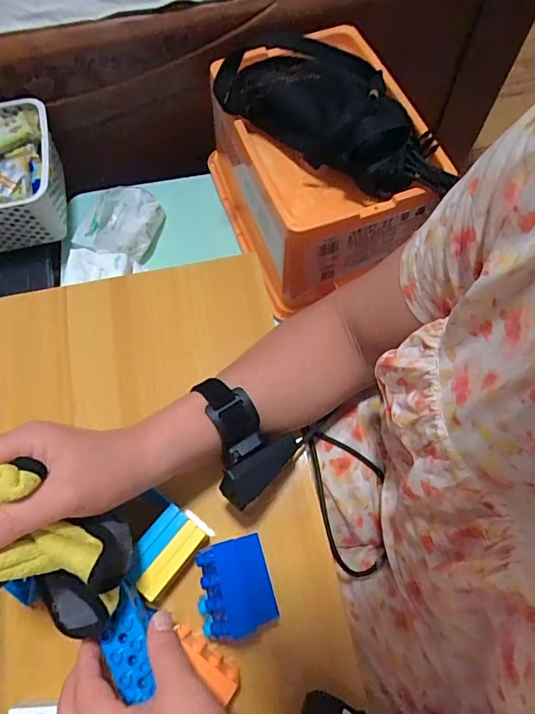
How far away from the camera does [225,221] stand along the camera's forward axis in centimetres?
84.8

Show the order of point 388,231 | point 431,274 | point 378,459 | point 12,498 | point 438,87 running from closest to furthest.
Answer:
1. point 12,498
2. point 431,274
3. point 378,459
4. point 388,231
5. point 438,87

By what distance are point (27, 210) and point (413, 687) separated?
739 mm

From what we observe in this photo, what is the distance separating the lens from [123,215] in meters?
0.721

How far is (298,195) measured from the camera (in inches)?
23.81

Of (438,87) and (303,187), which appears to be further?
(438,87)

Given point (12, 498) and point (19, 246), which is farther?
point (19, 246)

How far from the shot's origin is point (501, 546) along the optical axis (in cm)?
29.2

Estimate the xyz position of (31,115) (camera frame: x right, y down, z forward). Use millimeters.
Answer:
(-367, -376, 714)

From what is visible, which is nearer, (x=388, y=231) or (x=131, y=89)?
(x=388, y=231)

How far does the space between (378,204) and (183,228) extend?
0.374 m

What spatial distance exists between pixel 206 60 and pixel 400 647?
876 millimetres

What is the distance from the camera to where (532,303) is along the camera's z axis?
26.3cm

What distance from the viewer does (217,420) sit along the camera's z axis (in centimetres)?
35.6

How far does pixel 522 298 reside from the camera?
26.7 centimetres

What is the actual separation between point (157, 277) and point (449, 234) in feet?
1.055

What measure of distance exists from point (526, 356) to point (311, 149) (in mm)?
457

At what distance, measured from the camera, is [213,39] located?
2.510 feet

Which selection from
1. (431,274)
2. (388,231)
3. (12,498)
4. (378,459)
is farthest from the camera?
(388,231)

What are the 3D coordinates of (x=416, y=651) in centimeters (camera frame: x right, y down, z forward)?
(12.6, 25.0, 38.8)

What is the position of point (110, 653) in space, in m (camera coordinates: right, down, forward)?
(-0.112, 0.211, 0.326)

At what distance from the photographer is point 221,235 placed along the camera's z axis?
847 mm

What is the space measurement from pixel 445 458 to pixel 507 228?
0.156m
